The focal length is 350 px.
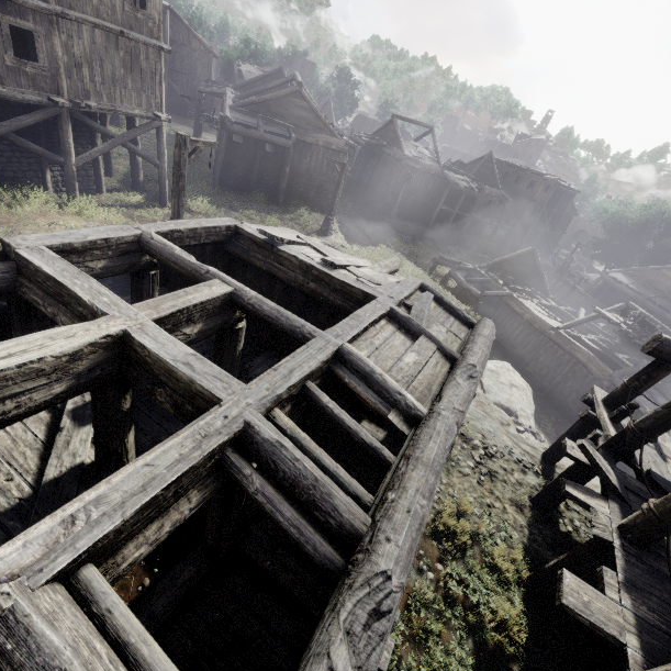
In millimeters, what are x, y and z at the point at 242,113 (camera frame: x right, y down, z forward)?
(-6590, -15718, 24752)

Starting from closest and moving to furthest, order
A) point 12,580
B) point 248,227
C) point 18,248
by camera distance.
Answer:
point 12,580 < point 18,248 < point 248,227

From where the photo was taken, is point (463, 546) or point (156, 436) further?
point (463, 546)

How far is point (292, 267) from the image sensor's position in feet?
27.8

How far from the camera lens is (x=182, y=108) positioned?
4586cm

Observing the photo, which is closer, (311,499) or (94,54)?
(311,499)

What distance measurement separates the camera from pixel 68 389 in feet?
13.9

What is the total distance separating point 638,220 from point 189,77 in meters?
59.0

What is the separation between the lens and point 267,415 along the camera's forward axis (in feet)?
14.5

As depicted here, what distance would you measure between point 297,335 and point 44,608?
4.18 meters

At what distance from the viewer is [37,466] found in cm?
584

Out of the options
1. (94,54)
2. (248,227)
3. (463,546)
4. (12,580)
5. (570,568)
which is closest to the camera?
(12,580)

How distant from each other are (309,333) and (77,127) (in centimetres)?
1870

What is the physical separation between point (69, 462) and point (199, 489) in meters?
3.83

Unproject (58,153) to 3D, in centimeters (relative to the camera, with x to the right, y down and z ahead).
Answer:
(-1286, -849, 1636)

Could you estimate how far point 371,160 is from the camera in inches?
1572

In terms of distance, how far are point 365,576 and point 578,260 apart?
9183 centimetres

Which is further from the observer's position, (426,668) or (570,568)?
(570,568)

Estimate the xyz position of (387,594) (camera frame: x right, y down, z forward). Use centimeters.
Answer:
(45, 222, 304)

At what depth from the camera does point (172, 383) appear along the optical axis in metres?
4.43

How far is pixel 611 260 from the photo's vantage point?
150ft

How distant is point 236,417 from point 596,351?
86.5 feet

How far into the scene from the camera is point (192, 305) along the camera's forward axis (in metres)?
5.48
